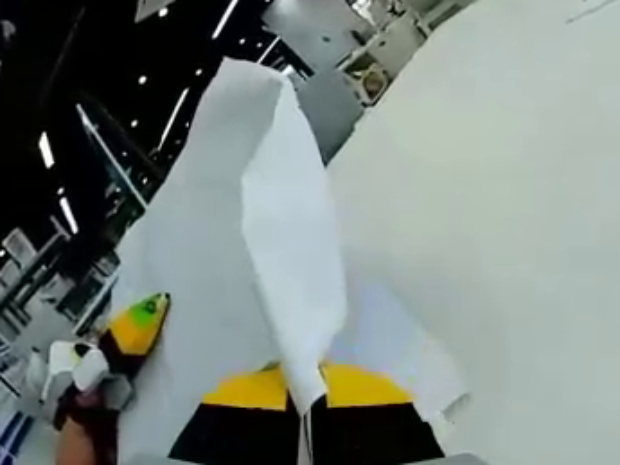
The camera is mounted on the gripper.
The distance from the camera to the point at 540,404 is 0.106 metres.
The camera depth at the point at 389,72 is 3.421 metres.
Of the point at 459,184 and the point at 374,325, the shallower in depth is the point at 374,325.
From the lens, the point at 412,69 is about 0.735 metres away.
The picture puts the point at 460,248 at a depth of 0.213 metres.
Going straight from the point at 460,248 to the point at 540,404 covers 0.119 metres.
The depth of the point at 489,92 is 0.338 metres.
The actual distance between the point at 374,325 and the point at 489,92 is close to 0.272 metres.
